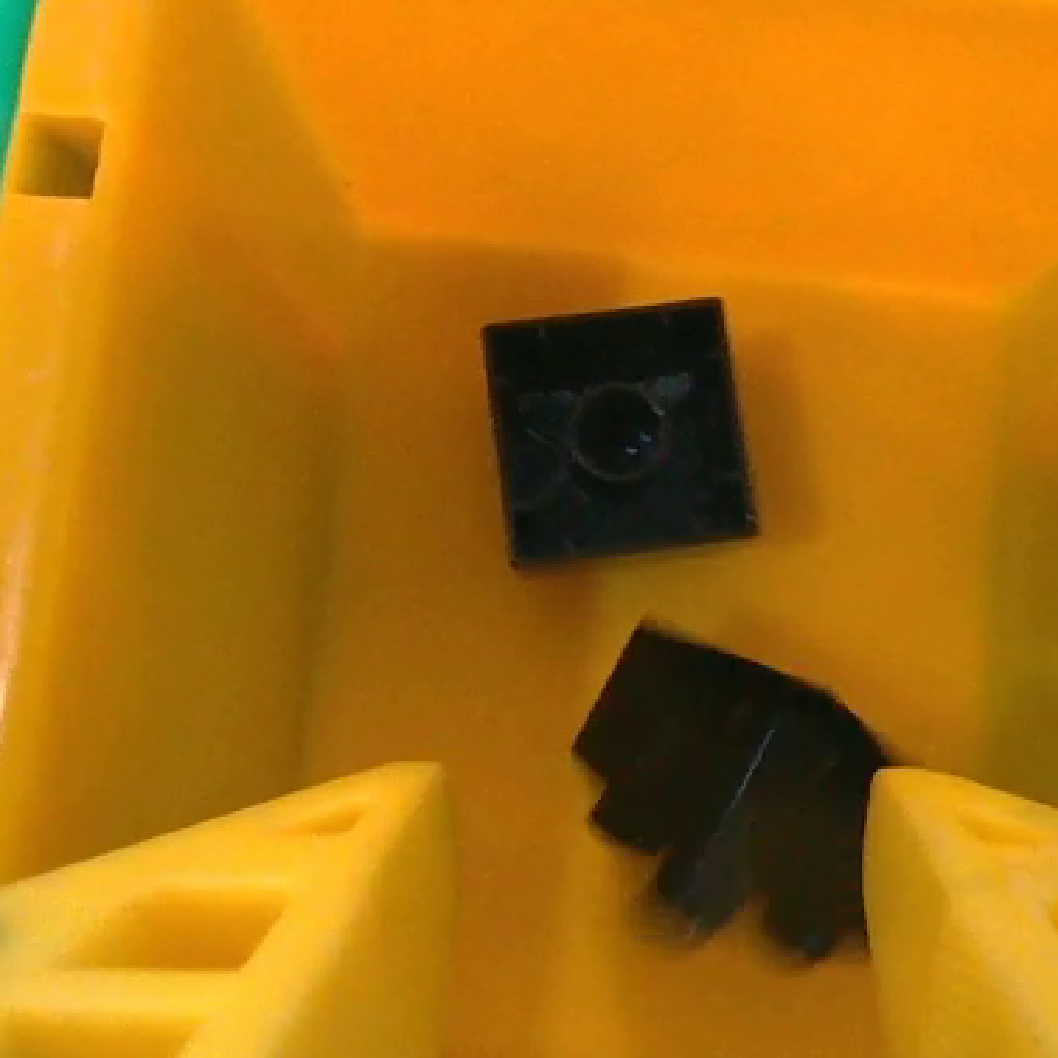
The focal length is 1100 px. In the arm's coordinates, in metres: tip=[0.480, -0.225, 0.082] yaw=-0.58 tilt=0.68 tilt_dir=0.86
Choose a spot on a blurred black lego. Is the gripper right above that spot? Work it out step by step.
Blurred black lego: pixel (728, 795)
Spot straight below the gripper: (628, 768)
Error right in the picture: about 0.011 m
Error up in the picture: about -0.001 m
Picture right, in the arm's axes = (cos(yaw), sin(yaw)) = (cos(-0.58), sin(-0.58)) = (0.836, -0.548)
Picture up, in the arm's axes = (-sin(yaw), cos(yaw)) = (0.548, 0.836)
Move = error right * picture right + error up * picture up = 0.011 * (0.836, -0.548) + (-0.001) * (0.548, 0.836) = (0.009, -0.007) m
New position = tip + move = (0.480, -0.225) + (0.009, -0.007) = (0.489, -0.232) m
Length of the move = sqrt(0.009^2 + (-0.007)^2) = 0.011 m
Lined up (within 0.02 m)? 0.011 < 0.02, so yes
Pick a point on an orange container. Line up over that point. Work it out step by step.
Orange container: pixel (124, 512)
Spot straight below the gripper: (628, 768)
Error right in the picture: about -0.046 m
Error up in the picture: about 0.026 m
Picture right, in the arm's axes = (cos(yaw), sin(yaw)) = (cos(-0.58), sin(-0.58)) = (0.836, -0.548)
Picture up, in the arm's axes = (-sin(yaw), cos(yaw)) = (0.548, 0.836)
Move = error right * picture right + error up * picture up = -0.046 * (0.836, -0.548) + 0.026 * (0.548, 0.836) = (-0.024, 0.047) m
New position = tip + move = (0.480, -0.225) + (-0.024, 0.047) = (0.456, -0.178) m
Length of the move = sqrt((-0.024)^2 + 0.047^2) = 0.053 m
Lined up before moving (within 0.02 m)? 0.053 >= 0.02, so no
